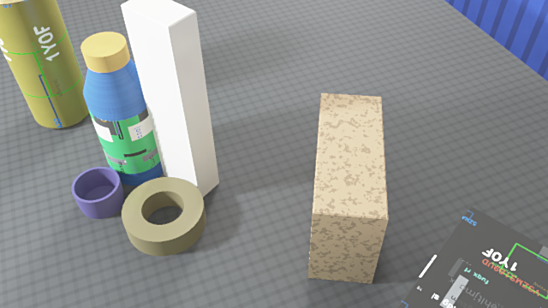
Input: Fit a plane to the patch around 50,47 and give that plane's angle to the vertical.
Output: roughly 0 deg
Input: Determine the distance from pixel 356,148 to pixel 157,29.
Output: roughly 0.148 m
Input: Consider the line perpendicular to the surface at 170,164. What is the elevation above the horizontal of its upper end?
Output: roughly 0 deg
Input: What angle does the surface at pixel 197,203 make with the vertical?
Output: roughly 90 deg
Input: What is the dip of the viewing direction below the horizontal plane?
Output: roughly 47 deg
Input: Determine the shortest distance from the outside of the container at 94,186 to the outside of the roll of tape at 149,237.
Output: roughly 0.010 m
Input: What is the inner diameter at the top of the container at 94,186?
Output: roughly 0.032 m
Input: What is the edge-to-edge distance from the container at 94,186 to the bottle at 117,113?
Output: roughly 0.004 m
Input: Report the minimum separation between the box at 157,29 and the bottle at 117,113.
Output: roughly 0.003 m
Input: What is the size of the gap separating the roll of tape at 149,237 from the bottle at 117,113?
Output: roughly 0.015 m
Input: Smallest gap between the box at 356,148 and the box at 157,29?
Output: roughly 0.078 m
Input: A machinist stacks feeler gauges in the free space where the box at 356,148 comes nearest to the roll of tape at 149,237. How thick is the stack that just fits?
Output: roughly 0.081 m
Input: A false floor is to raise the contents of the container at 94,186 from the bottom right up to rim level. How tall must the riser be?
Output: roughly 0.020 m
